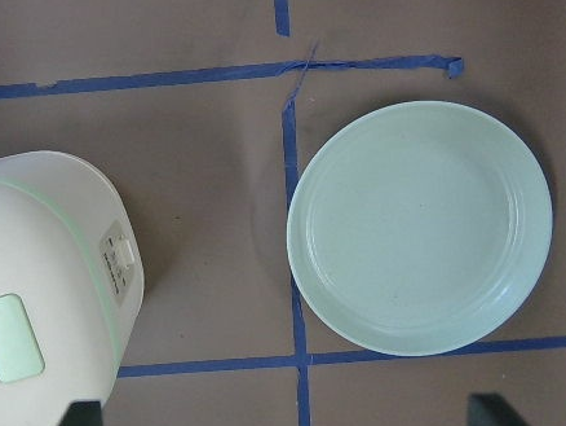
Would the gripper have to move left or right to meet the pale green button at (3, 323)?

Left.

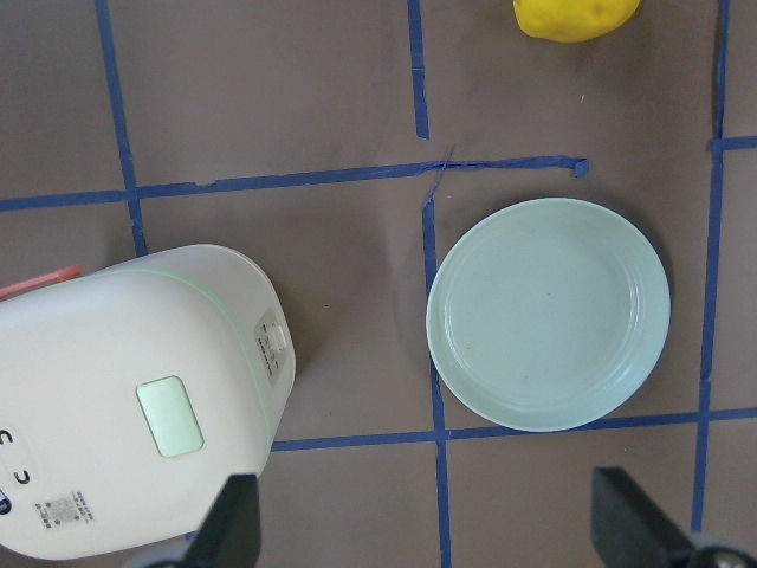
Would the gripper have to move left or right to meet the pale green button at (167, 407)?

Left.

